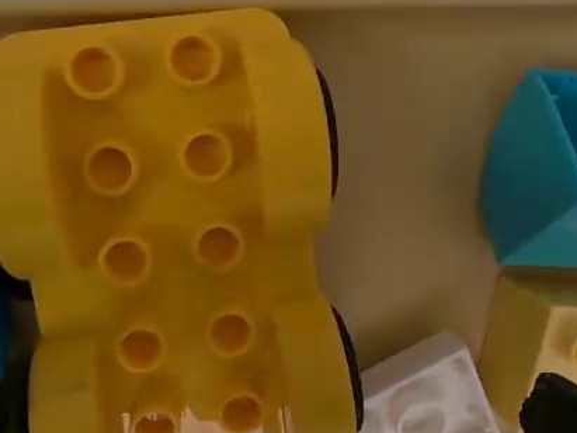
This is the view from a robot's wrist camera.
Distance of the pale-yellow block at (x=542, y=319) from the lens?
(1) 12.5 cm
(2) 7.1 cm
(1)
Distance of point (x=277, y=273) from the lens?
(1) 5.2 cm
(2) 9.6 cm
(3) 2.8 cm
(2)
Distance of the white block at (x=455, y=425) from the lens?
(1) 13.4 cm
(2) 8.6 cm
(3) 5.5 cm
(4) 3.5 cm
(1)
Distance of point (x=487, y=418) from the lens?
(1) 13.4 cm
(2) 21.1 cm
(1)
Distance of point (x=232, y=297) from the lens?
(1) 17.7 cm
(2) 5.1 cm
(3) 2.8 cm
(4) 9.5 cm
(4)
